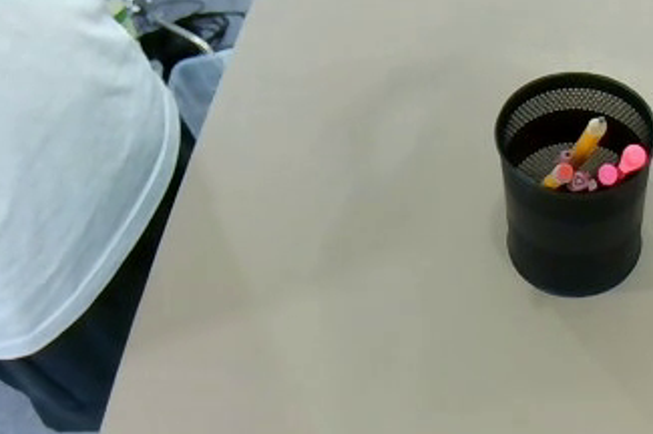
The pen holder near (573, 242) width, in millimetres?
Maybe 70 millimetres.

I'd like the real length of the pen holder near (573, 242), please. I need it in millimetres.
Best guess, 125 millimetres.

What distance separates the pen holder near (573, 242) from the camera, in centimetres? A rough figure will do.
Looks like 37 centimetres.

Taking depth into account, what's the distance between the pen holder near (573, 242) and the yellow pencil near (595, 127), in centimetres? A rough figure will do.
I get 6 centimetres.

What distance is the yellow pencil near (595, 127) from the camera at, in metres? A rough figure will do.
Maybe 0.36 metres.

